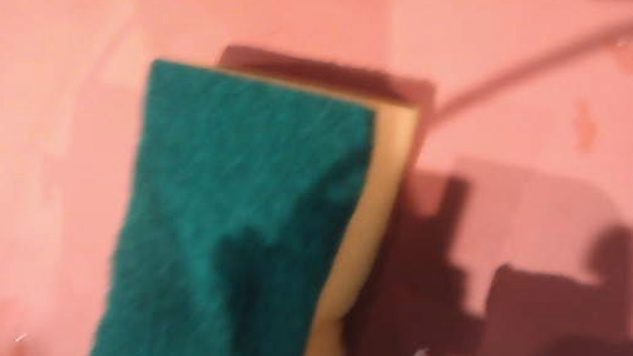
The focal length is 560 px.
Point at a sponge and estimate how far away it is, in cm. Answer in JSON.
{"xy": [236, 279], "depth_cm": 14.0}
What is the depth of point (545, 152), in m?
0.128
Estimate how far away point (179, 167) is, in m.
0.153
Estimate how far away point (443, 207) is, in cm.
13.9
